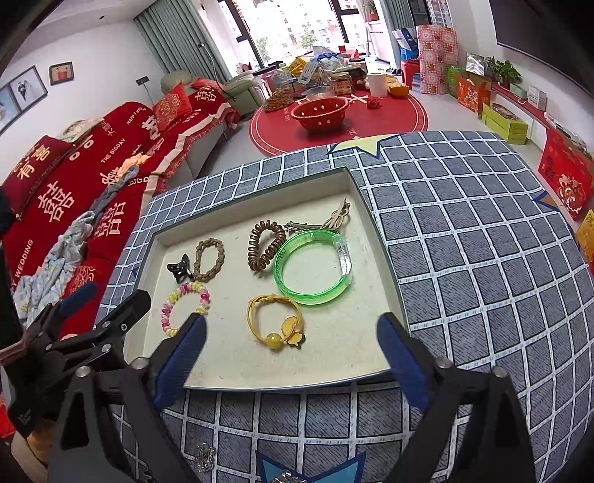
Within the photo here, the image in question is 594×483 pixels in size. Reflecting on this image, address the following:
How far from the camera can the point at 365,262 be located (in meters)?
0.204

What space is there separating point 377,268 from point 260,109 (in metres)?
1.098

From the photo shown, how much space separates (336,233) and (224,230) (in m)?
0.151

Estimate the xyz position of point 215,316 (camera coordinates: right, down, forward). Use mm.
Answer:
(-77, 64, 219)

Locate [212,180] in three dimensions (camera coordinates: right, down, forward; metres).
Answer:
(-0.147, -0.140, 0.399)

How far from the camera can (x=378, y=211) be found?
0.768 ft

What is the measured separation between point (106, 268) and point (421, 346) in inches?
39.23

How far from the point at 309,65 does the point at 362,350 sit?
1.228m

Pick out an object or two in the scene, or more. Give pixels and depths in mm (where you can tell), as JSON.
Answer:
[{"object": "bead", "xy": [277, 321], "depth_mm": 196}, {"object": "grey checked cover", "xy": [483, 260], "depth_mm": 160}, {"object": "green bangle", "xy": [312, 271]}, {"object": "brown coil hair tie", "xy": [264, 245]}]

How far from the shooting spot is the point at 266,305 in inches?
8.20

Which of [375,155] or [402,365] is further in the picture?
[375,155]

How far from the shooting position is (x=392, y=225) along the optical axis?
21.8cm

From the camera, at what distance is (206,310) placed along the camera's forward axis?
8.91 inches

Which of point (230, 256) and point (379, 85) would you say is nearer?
point (230, 256)

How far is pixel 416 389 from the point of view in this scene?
60 millimetres

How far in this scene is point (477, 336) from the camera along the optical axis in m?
0.128

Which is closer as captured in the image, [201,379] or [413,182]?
[201,379]

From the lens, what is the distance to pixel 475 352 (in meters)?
0.123
